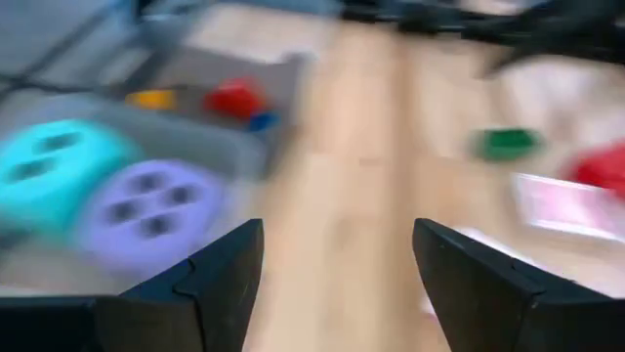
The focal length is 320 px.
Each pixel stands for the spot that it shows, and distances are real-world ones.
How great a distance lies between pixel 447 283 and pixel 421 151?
0.309 metres

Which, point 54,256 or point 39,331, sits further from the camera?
point 54,256

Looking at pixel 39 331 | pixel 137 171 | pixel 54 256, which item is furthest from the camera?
pixel 54 256

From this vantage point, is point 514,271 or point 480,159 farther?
point 480,159

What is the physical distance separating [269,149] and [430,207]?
17.6 cm

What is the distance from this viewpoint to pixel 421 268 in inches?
3.94

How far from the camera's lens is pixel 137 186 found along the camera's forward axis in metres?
0.214

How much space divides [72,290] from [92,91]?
7.57 inches

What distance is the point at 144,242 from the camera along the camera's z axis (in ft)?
0.627

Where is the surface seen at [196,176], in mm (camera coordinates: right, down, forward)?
(-84, -2, 226)

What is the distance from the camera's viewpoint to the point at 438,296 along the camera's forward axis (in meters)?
0.089

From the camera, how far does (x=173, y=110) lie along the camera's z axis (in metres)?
0.379

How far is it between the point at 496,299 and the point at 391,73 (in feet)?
1.454

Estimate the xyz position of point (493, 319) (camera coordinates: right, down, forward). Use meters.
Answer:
(0.038, 0.030, 0.067)

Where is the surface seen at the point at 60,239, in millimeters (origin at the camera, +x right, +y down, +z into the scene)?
(-179, 42, 220)

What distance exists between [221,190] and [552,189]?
1.085ft

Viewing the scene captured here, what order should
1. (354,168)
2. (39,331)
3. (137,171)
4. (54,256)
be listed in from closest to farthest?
(39,331) < (137,171) < (54,256) < (354,168)

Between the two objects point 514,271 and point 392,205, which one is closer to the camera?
point 514,271

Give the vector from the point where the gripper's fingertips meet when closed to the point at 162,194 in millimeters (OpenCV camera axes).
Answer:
(-113, -9, 103)

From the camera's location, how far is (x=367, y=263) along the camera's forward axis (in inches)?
11.18

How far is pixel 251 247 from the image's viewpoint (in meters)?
0.088

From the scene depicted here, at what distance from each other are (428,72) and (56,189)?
0.463m

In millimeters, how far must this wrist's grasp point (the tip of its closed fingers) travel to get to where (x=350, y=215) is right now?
206

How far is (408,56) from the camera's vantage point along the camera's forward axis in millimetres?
497

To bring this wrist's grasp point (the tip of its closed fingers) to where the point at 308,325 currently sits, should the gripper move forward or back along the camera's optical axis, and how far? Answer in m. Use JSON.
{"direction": "forward", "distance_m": 0.140}

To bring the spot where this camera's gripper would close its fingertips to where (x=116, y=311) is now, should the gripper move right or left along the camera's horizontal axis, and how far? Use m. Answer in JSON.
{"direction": "left", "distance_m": 0.034}

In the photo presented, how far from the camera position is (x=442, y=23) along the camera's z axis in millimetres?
528
